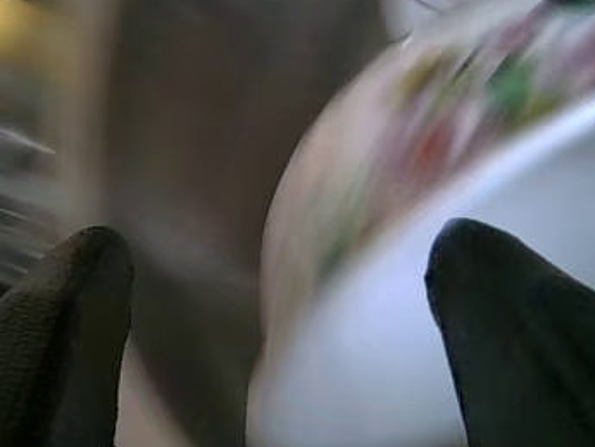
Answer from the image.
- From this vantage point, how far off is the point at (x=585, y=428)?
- 2.6 in.
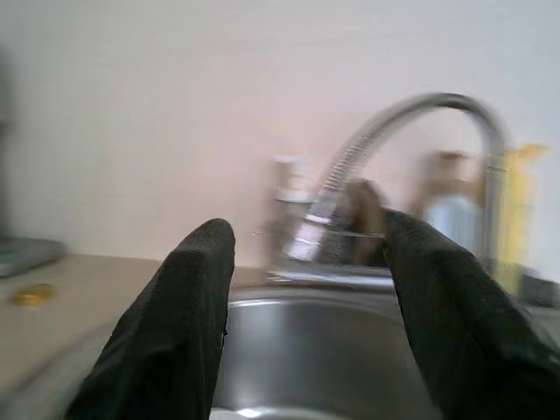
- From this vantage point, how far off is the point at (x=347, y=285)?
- 19.0 in.
